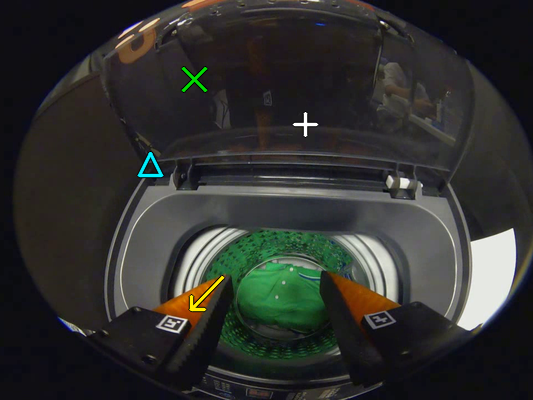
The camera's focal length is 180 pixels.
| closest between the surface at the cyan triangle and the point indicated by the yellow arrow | the point indicated by the yellow arrow |
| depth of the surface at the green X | 4.7 inches |
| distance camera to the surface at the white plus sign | 6.1 inches |
